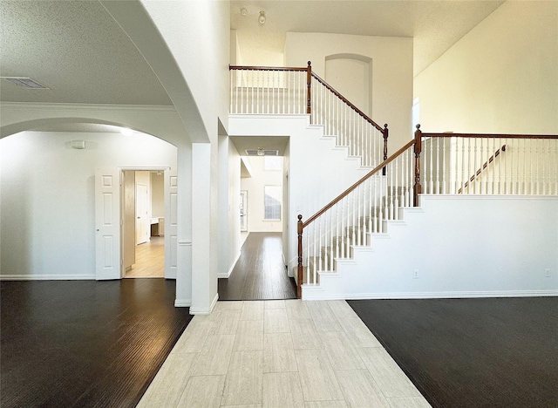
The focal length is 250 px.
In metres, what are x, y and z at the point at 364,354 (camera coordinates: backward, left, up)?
(-2.38, -0.80, -1.42)

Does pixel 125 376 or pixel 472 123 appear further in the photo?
pixel 472 123

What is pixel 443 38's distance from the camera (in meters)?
6.19

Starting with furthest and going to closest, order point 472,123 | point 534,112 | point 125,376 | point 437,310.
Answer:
point 472,123
point 534,112
point 437,310
point 125,376

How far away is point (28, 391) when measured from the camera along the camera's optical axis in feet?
6.42

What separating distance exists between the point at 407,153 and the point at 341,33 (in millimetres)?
3730

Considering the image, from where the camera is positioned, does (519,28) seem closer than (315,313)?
No

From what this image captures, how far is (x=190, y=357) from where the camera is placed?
2352 mm

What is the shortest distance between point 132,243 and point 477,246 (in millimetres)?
6268

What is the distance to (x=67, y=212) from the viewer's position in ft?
15.7

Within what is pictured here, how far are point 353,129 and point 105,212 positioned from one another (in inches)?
197

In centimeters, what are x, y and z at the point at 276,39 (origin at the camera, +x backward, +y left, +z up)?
(-613, 5, 398)

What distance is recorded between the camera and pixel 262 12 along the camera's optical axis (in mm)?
5219

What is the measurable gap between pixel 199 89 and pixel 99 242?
3.69 meters

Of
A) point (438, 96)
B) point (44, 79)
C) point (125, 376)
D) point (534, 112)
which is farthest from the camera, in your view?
point (438, 96)

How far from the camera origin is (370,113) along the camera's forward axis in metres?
6.05

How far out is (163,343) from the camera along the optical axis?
2629 mm

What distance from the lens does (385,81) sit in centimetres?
604

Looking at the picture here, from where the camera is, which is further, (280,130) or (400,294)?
(280,130)

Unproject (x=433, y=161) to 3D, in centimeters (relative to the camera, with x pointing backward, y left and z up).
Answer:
(-442, -270, 74)

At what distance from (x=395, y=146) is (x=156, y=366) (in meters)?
6.05

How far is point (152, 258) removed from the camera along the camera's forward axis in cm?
646

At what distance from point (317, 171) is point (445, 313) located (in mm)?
2911
